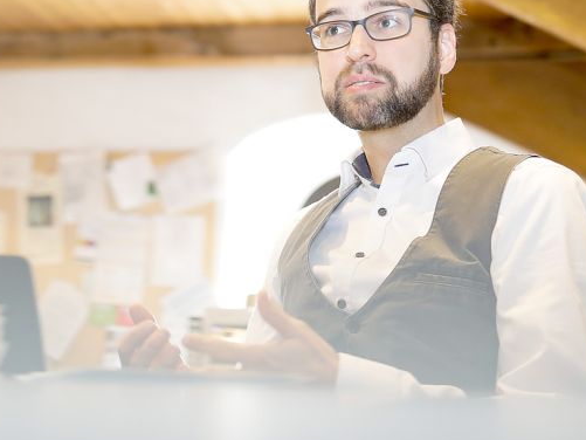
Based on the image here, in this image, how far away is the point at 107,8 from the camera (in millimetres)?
4203

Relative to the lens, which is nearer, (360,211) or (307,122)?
(360,211)

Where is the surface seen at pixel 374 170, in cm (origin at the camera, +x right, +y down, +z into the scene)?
(10, -6, 129)

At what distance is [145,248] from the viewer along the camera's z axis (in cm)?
457

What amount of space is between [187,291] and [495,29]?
1.71 meters

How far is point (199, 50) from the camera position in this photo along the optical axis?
4.39 meters

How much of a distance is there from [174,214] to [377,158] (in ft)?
11.1

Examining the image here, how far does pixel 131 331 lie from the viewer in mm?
335

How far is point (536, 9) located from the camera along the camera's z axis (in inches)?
107

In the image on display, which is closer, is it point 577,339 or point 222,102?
point 577,339

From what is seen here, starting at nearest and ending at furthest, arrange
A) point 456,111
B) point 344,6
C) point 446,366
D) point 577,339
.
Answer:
point 446,366 → point 577,339 → point 344,6 → point 456,111

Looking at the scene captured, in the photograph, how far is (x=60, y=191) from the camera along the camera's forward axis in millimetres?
4702

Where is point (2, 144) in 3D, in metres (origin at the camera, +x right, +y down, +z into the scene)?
(-1.38, -0.36, 4.77)

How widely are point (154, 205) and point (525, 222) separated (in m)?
3.68

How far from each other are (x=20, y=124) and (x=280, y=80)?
1257 millimetres

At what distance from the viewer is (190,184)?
182 inches

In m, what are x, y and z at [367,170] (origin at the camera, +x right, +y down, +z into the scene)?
(0.10, -0.06, 1.32)

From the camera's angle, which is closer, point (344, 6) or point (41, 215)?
point (344, 6)

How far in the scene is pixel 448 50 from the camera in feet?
4.32

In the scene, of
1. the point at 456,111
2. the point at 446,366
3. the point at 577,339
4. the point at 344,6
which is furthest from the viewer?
the point at 456,111

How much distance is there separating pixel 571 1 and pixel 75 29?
8.17 feet

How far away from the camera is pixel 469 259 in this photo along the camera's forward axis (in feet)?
3.41

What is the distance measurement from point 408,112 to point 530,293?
12.3 inches
